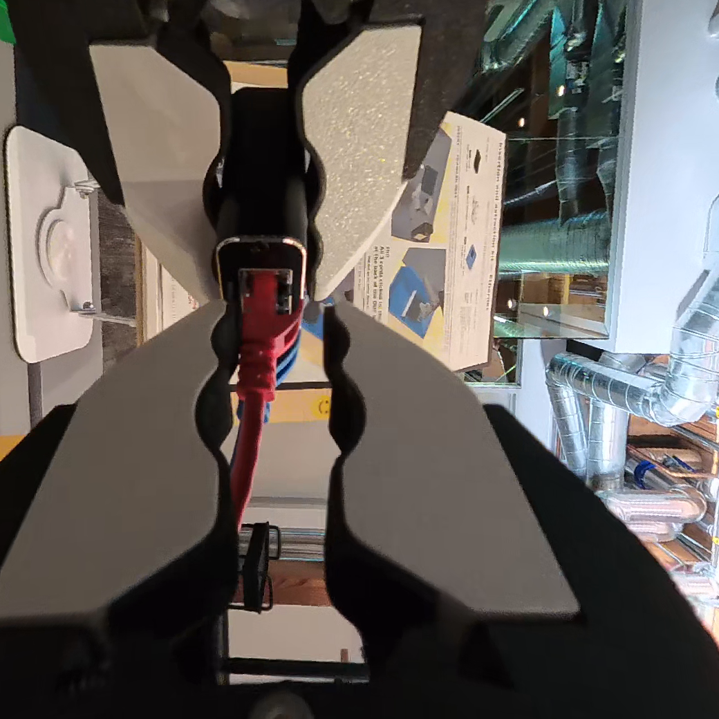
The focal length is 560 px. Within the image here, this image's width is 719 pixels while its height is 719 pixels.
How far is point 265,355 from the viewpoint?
4.98 inches

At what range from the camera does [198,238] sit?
0.478ft

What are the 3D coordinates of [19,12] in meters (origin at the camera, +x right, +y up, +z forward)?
(-0.067, 0.068, 0.097)

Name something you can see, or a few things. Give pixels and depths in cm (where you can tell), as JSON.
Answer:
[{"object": "blue cord", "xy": [290, 358]}, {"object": "red plug", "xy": [261, 297], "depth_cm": 13.2}, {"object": "red cord", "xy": [250, 415]}]

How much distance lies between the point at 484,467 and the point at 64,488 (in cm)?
6.1

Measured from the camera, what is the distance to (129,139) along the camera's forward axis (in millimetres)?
121

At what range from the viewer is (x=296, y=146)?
147 millimetres

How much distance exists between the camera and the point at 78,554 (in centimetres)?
6.7

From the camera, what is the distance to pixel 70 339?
23.18 inches

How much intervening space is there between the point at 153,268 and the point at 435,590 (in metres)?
0.459

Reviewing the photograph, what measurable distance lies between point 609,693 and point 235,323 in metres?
0.092

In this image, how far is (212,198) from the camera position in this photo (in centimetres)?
14.1

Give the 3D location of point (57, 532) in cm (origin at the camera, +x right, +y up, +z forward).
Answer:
(-4.0, -2.2, 6.9)

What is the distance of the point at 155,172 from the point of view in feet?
0.422
